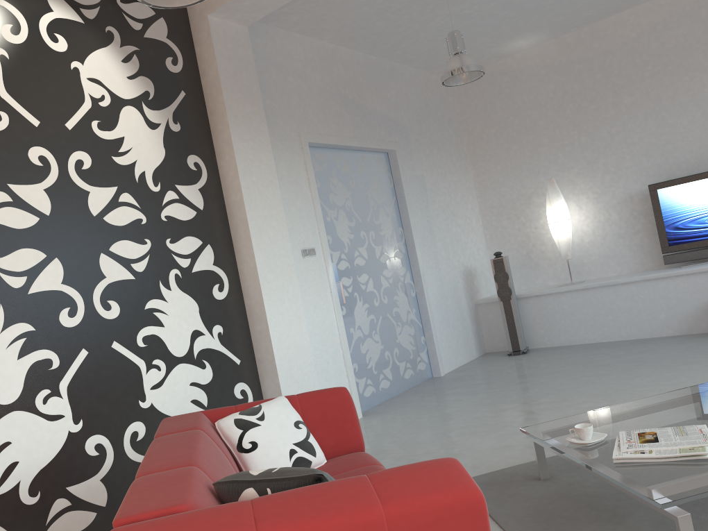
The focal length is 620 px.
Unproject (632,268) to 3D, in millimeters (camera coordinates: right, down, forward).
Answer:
(3159, 39, 6974)

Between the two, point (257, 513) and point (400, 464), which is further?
point (400, 464)

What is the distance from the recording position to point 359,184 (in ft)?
20.2

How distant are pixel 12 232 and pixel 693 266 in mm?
6085

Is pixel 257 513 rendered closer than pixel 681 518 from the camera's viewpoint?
Yes

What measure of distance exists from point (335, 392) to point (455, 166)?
5.14m

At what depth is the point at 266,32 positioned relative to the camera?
5287 millimetres

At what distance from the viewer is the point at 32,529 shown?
10.4 ft

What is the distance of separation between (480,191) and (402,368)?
115 inches

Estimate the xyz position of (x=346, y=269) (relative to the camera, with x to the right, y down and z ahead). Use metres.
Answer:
(-0.07, 0.04, 5.74)

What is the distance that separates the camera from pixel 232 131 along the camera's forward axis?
4.49 metres

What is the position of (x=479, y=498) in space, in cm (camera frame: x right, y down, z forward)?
(32, 59, 155)

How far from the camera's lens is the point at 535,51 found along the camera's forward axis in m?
7.37

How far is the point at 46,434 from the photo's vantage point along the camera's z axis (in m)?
3.31

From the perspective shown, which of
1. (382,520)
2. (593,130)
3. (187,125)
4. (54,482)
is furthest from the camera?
(593,130)

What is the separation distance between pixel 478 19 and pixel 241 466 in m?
5.11

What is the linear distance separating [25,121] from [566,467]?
354cm

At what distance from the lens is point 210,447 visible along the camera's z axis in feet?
7.79

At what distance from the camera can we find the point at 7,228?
333cm

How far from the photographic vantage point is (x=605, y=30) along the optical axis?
6884 mm

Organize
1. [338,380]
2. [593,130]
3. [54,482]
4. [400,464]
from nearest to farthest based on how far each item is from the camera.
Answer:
[54,482], [400,464], [338,380], [593,130]

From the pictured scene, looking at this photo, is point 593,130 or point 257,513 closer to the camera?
point 257,513

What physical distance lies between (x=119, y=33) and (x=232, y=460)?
2.98 meters
